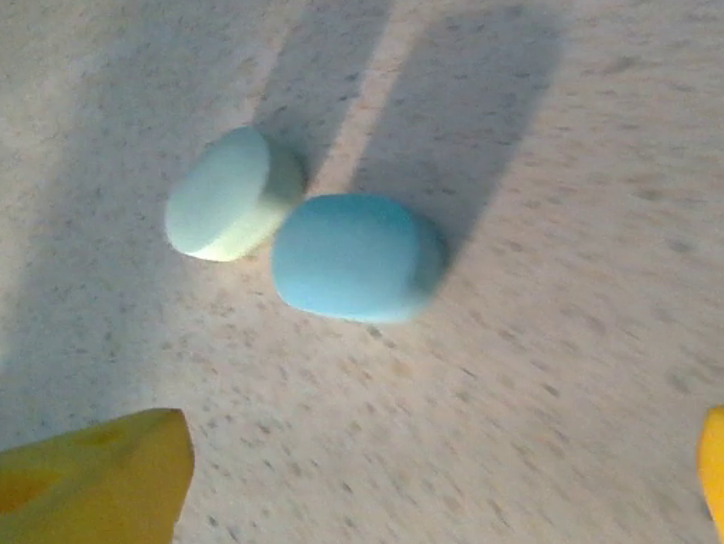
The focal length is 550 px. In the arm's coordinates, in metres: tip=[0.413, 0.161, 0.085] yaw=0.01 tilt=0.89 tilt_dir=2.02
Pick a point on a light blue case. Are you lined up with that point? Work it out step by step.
Light blue case: at (356, 256)
Where the gripper would land if lowered vertically: (565, 428)
Error right in the image ≈ -0.053 m
Error up in the image ≈ 0.052 m
Image right, in the arm's axes = (cos(yaw), sin(yaw)) = (cos(0.01), sin(0.01)) = (1.000, 0.010)
Image up, in the arm's axes = (-sin(yaw), cos(yaw)) = (-0.010, 1.000)
Move = error right × image right + error up × image up = -0.053 × (1.000, 0.010) + 0.052 × (-0.010, 1.000) = (-0.054, 0.051) m
New position = tip + move = (0.413, 0.161) + (-0.054, 0.051) = (0.359, 0.212) m
Length of the move = √((-0.054)² + 0.051²) = 0.074 m
Lined up (within 0.02 m)? 0.074 ≥ 0.02, so no
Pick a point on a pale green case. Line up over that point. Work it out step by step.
Pale green case: at (230, 191)
Where the gripper would land if lowered vertically: (565, 428)
Error right in the image ≈ -0.114 m
Error up in the image ≈ 0.085 m
Image right, in the arm's axes = (cos(yaw), sin(yaw)) = (cos(0.01), sin(0.01)) = (1.000, 0.010)
Image up, in the arm's axes = (-sin(yaw), cos(yaw)) = (-0.010, 1.000)
Move = error right × image right + error up × image up = -0.114 × (1.000, 0.010) + 0.085 × (-0.010, 1.000) = (-0.115, 0.084) m
New position = tip + move = (0.413, 0.161) + (-0.115, 0.084) = (0.298, 0.245) m
Length of the move = √((-0.115)² + 0.084²) = 0.142 m
Already lined up (within 0.02 m)? 0.142 ≥ 0.02, so no
